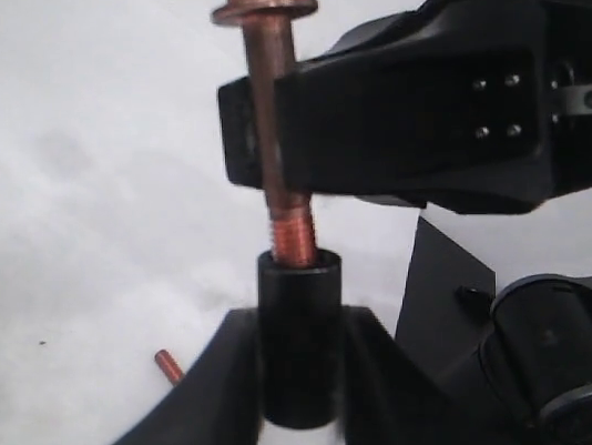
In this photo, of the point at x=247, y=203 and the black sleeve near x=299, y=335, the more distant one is the point at x=247, y=203.
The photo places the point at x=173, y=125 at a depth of 509mm.
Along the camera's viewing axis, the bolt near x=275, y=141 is 107mm out.
